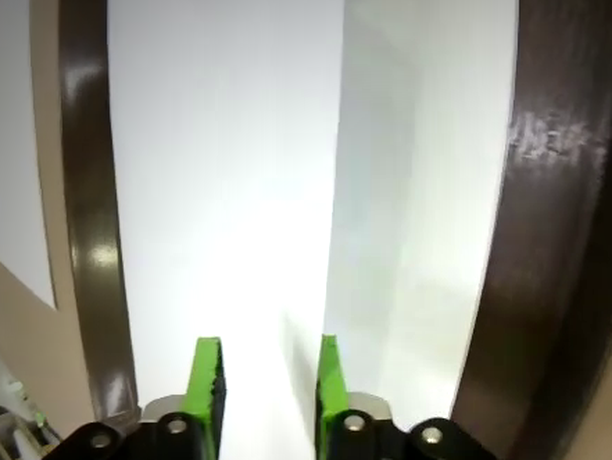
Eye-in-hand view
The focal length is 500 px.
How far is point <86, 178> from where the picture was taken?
approx. 27.8 cm

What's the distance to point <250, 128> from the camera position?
approx. 19.8 cm

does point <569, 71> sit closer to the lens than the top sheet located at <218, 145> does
yep

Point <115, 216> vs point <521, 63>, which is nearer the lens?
point <521, 63>

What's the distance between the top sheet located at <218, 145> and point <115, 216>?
approx. 11.2 cm

